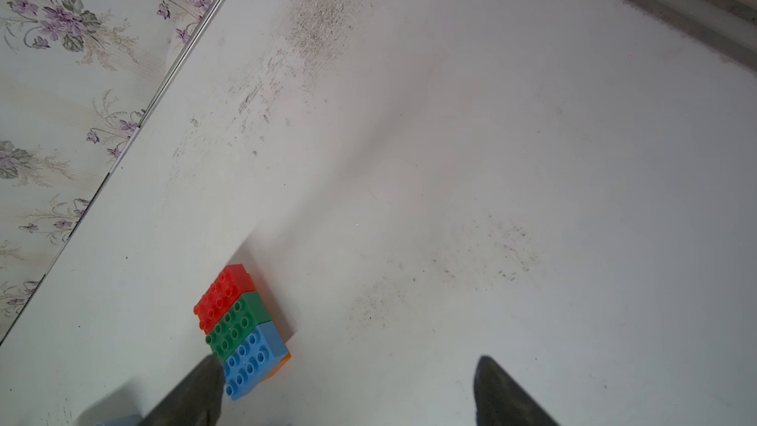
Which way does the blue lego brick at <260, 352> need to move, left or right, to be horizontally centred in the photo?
right

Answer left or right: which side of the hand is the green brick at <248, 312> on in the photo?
left

